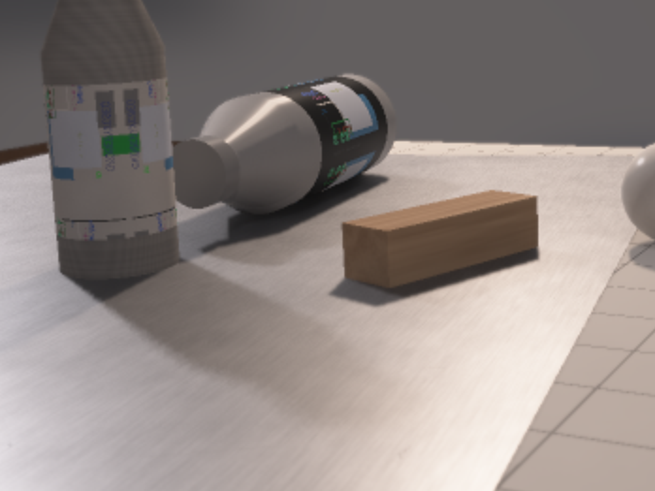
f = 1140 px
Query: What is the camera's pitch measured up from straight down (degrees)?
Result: 77
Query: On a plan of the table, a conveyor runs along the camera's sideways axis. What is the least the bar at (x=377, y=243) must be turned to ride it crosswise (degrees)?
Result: 51
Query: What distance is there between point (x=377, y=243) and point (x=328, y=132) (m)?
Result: 0.162
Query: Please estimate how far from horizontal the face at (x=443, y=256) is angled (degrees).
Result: 90
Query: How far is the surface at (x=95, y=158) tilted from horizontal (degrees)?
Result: 90
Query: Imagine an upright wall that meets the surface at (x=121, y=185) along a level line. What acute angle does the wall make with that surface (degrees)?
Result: 0
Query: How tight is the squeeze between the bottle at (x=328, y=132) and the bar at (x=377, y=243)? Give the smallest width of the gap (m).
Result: 0.089
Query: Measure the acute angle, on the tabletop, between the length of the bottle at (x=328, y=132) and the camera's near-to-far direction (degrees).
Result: 24
